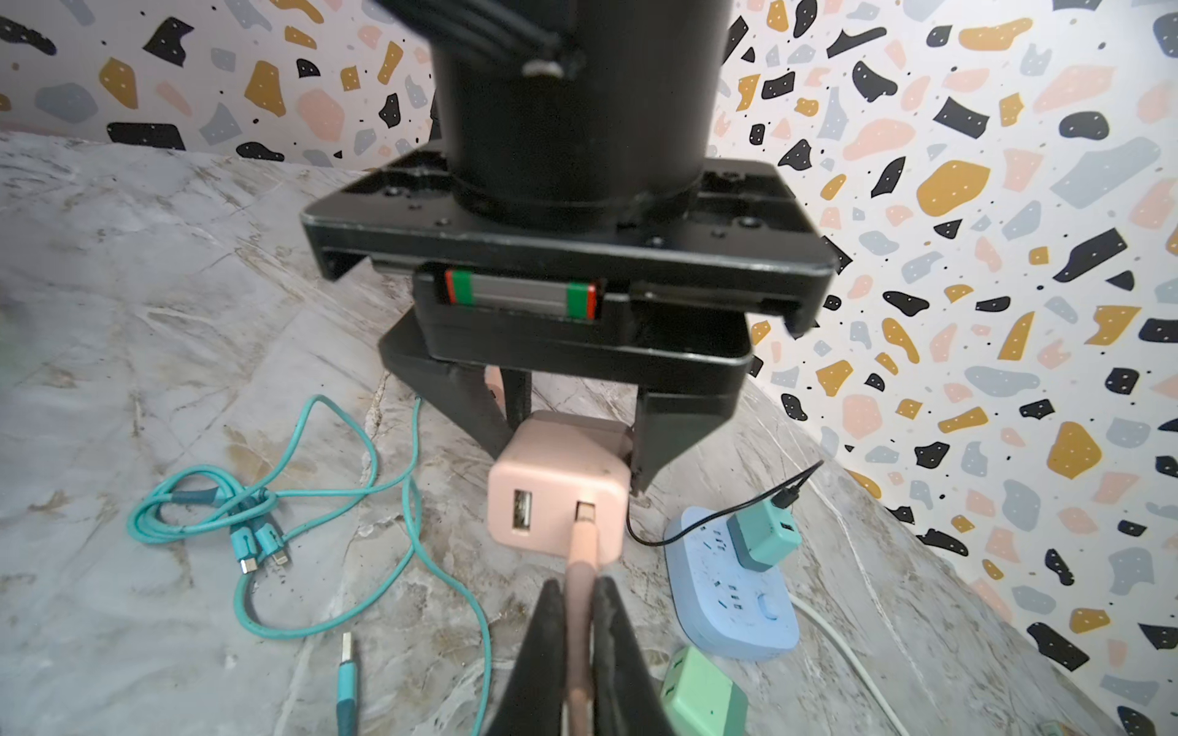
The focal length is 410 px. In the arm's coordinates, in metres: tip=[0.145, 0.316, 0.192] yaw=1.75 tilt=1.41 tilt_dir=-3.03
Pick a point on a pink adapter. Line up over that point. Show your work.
Pink adapter: pixel (558, 468)
Spot straight below the gripper: (583, 601)
Offset right in the image ≈ -0.008 m
Offset up in the image ≈ 0.032 m
Image right, in the arm's axes = (cos(yaw), sin(yaw)) = (cos(1.75), sin(1.75)) = (-0.178, 0.984)
Image up, in the arm's axes = (-sin(yaw), cos(yaw)) = (-0.984, -0.178)
Move = offset right × image right + offset up × image up = -0.008 × (-0.178, 0.984) + 0.032 × (-0.984, -0.178) = (-0.030, -0.014) m
New position = tip + move = (0.145, 0.316) + (-0.030, -0.014) = (0.115, 0.302) m
Distance to move = √((-0.030)² + (-0.014)²) = 0.033 m
Lined up before moving (within 0.02 m)? 0.033 ≥ 0.02, so no
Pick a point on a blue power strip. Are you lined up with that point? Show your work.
Blue power strip: pixel (734, 609)
Spot straight below the gripper: (583, 601)
Offset right in the image ≈ 0.187 m
Offset up in the image ≈ 0.098 m
Image right, in the arm's axes = (cos(yaw), sin(yaw)) = (cos(1.75), sin(1.75)) = (-0.178, 0.984)
Image up, in the arm's axes = (-sin(yaw), cos(yaw)) = (-0.984, -0.178)
Move = offset right × image right + offset up × image up = 0.187 × (-0.178, 0.984) + 0.098 × (-0.984, -0.178) = (-0.130, 0.167) m
New position = tip + move = (0.145, 0.316) + (-0.130, 0.167) = (0.015, 0.483) m
Distance to move = √((-0.130)² + 0.167²) = 0.212 m
Lined up (within 0.02 m)? 0.212 ≥ 0.02, so no
